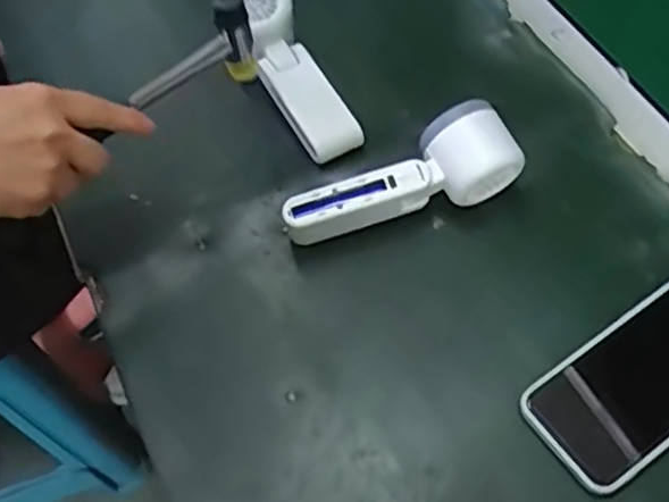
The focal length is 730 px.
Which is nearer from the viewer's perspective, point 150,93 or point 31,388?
point 150,93

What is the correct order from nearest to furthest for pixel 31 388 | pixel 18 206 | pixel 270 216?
pixel 18 206, pixel 270 216, pixel 31 388

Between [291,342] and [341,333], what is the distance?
0.110 feet

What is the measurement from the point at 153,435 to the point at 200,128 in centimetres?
22.2

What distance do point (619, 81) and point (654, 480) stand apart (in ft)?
1.07

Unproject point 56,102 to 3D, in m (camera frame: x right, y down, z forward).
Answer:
(-0.160, -0.085, 0.421)

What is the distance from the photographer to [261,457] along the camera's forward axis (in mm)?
450

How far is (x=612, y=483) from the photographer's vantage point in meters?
0.42

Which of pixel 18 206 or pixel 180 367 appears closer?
pixel 18 206

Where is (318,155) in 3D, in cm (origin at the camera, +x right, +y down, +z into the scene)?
(-1.2, -7.2, 54.5)

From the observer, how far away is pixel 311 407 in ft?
1.50

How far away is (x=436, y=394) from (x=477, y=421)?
0.03 metres

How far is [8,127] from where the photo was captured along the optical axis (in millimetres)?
411

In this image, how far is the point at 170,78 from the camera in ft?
1.65

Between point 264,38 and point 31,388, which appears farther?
point 31,388

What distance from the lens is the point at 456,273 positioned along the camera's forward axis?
0.50 m

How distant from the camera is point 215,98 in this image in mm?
540

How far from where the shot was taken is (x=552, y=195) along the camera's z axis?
0.54 m

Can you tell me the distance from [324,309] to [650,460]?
221 millimetres

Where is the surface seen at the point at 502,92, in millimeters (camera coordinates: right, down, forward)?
(136, -128, 587)

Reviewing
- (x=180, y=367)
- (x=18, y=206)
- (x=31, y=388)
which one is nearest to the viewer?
(x=18, y=206)

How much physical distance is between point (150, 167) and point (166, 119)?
0.04 meters

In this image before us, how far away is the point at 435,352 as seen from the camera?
1.538 ft
